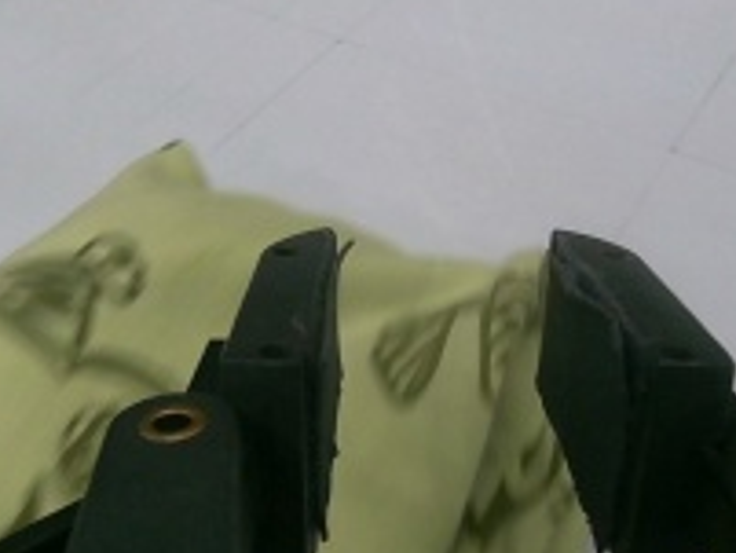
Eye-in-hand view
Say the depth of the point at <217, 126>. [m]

0.255 meters.

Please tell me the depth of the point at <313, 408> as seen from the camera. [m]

0.078 meters.

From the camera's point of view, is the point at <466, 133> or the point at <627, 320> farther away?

The point at <466, 133>.

